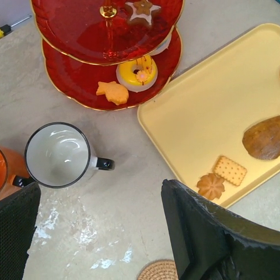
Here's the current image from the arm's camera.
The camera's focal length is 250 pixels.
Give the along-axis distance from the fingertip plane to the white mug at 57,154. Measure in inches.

7.4 in

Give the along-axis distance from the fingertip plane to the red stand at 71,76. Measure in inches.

11.5 in

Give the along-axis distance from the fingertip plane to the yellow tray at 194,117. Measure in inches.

9.4 in

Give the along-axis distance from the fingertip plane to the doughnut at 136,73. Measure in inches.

11.1 in

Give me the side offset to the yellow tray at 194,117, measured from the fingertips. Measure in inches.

5.4 in to the right

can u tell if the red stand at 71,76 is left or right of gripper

left

